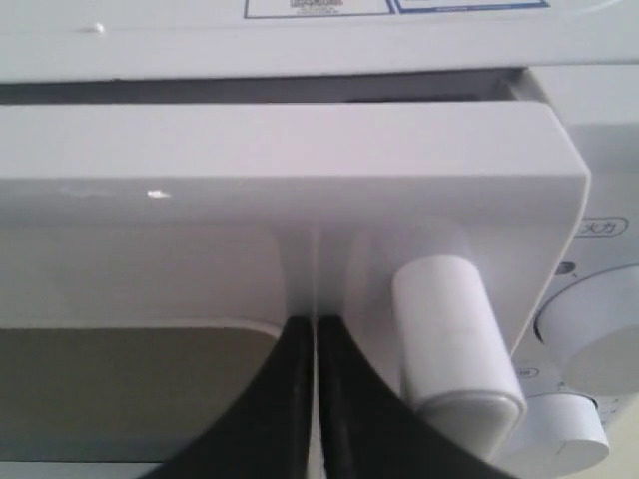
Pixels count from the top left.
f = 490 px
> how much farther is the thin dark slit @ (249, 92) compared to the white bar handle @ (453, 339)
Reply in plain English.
Depth difference is 39 mm.
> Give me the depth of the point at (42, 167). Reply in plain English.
About 94 mm from the camera.
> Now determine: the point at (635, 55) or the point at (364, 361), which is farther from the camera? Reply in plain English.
The point at (635, 55) is the farther one.
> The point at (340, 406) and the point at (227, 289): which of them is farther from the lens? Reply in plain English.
The point at (227, 289) is deeper.
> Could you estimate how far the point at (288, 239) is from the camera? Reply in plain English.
It's 100 mm away.
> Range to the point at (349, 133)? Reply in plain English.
100 mm from the camera.
